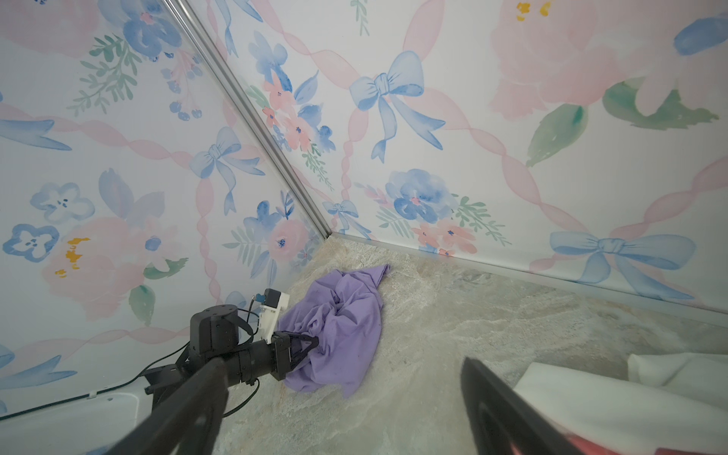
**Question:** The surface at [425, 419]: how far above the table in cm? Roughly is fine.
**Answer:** 0 centimeters

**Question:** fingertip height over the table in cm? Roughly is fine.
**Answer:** 39 centimeters

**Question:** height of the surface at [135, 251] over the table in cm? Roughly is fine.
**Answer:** 34 centimeters

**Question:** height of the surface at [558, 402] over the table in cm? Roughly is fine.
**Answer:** 4 centimeters

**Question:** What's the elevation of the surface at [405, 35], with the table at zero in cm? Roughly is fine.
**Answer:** 42 centimeters

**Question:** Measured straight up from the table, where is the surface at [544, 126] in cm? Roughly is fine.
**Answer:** 26 centimeters

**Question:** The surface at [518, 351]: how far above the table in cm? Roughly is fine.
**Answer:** 0 centimeters

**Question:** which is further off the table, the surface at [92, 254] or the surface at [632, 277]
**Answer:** the surface at [92, 254]

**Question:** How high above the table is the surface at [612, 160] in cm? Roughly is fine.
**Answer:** 21 centimeters

